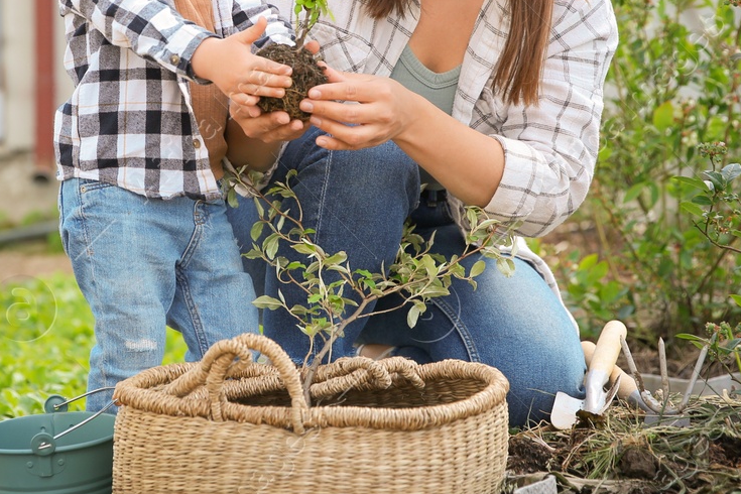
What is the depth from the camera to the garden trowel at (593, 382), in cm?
213.9
